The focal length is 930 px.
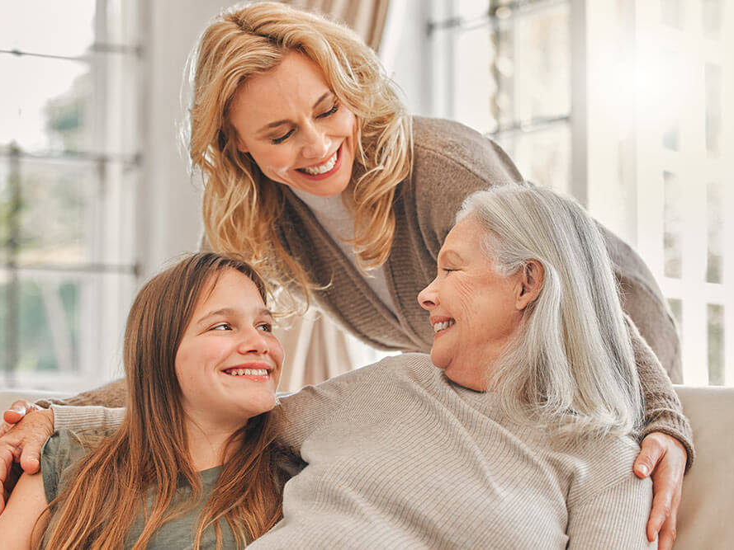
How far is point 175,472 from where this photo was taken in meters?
1.54

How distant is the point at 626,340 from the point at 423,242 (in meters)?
0.55

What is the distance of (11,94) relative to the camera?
3.72 meters

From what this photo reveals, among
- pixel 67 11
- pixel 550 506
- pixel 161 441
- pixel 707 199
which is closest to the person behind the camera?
pixel 550 506

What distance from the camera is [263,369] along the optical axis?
1.58 metres

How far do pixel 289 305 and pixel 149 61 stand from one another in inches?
82.8

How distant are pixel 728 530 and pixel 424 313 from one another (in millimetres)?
775

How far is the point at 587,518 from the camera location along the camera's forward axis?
1.29 metres

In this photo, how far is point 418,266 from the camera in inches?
76.3

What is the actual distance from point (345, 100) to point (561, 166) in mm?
1955

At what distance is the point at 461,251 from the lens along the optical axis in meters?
1.52

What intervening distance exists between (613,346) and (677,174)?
1833 mm

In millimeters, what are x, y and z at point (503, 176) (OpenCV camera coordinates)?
(265, -193, 1808)

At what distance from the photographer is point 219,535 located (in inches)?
57.1

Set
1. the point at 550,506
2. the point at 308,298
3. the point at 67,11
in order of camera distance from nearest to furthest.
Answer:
the point at 550,506, the point at 308,298, the point at 67,11

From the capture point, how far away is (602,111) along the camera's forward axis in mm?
3213

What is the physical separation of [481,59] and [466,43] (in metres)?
0.12

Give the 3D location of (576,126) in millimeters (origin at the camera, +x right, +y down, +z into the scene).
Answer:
(727, -515, 3228)

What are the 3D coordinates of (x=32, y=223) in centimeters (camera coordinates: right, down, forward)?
(-135, -21, 374)

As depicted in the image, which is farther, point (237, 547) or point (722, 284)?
point (722, 284)

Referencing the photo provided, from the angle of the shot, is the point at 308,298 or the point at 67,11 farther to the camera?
the point at 67,11

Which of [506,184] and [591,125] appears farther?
[591,125]

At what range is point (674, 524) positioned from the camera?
1.35 m
